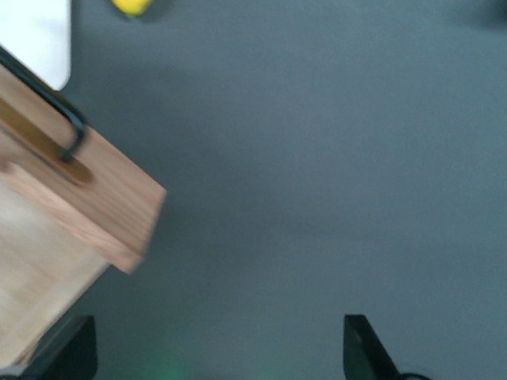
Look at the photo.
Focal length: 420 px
Q: Lateral shift needed to align the end effector with the handle at pixel (16, 69)?
A: 12.5 cm left.
Q: What's the approach-axis offset to the handle at pixel (16, 69) from the fingertips?
A: 10.8 cm.
Q: Robot, how far up or down in your own frame do you need to shift to line up with the handle at pixel (16, 69)?
A: 10.5 cm up.
